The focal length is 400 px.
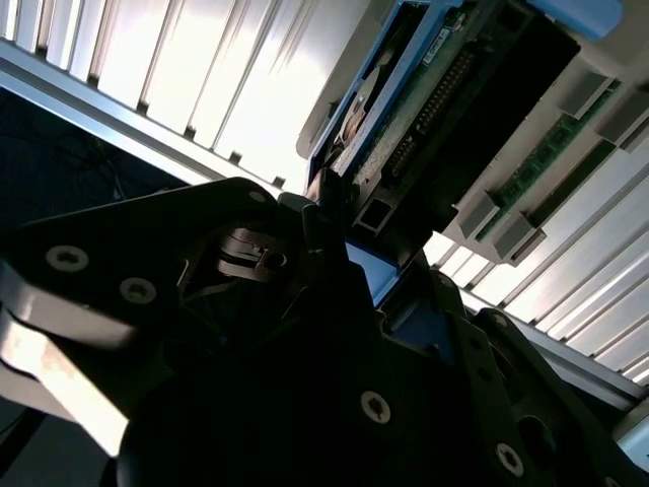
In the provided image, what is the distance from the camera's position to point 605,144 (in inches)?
11.22

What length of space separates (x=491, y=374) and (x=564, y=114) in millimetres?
262

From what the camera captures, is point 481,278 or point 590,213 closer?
point 590,213

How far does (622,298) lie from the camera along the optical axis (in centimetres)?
36.7

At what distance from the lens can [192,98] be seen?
0.304m

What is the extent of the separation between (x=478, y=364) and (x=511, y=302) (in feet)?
1.065

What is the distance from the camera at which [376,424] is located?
63 millimetres

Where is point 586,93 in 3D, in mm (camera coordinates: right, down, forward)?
(173, -97, 260)

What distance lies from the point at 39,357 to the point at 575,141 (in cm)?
33.5

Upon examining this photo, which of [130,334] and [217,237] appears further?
[217,237]

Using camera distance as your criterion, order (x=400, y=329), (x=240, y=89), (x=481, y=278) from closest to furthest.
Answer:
1. (x=400, y=329)
2. (x=240, y=89)
3. (x=481, y=278)

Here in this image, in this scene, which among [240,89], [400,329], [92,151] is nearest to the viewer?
[400,329]

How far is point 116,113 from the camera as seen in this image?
311mm

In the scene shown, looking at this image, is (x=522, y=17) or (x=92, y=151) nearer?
(x=522, y=17)

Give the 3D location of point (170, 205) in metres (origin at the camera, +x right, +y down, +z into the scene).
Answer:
(-0.036, -0.008, 0.094)

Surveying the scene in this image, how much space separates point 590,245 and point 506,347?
0.289 meters

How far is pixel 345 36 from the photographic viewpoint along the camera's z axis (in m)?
0.274

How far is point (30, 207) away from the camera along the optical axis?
4.188ft

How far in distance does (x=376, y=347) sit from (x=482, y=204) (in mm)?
266

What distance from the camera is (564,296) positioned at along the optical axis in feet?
1.218

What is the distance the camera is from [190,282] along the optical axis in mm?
97

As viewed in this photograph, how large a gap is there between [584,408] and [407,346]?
50mm

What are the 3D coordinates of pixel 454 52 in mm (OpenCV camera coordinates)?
(36, -52, 110)
